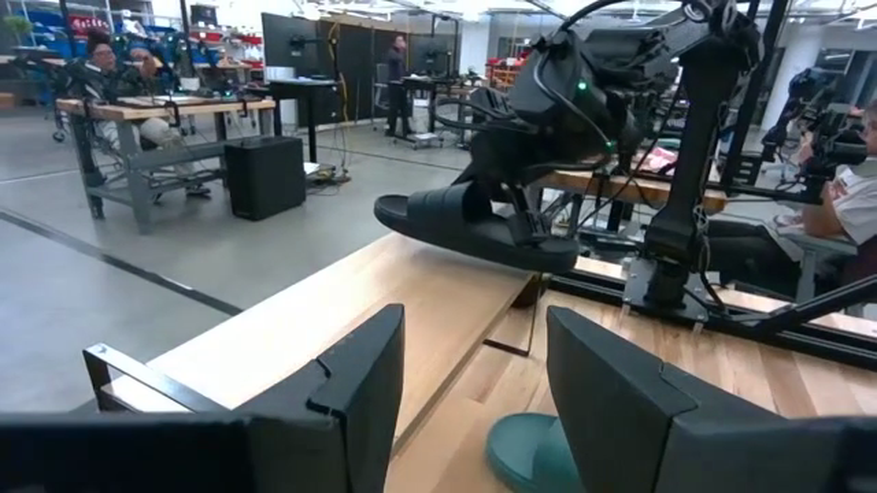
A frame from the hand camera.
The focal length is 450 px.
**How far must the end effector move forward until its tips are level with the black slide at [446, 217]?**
Around 37.7 centimetres

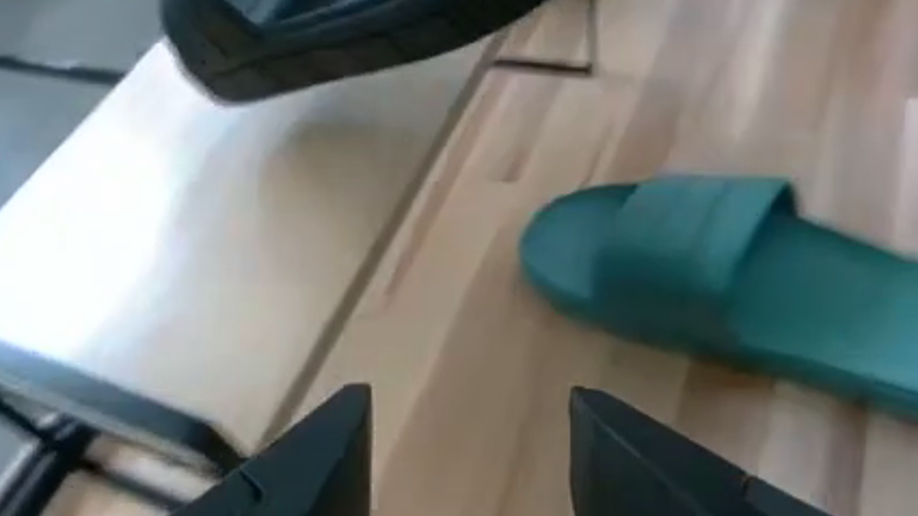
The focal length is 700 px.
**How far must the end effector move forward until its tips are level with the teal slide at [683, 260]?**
Around 25.1 centimetres

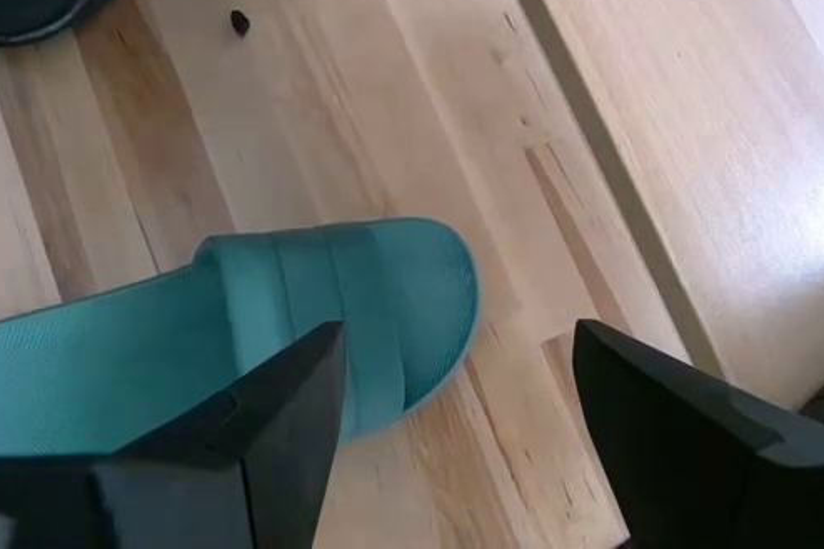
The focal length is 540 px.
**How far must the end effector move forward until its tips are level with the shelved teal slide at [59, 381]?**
Around 10.1 centimetres

